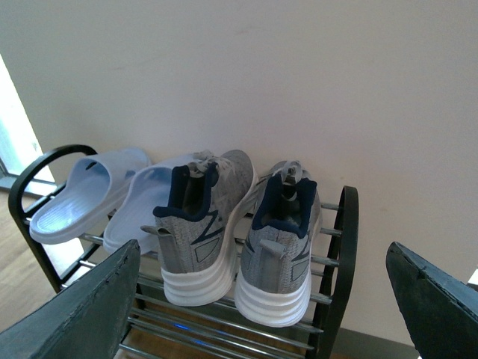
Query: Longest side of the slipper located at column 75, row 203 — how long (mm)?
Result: 203
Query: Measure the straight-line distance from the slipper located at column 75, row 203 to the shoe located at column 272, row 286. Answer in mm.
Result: 334
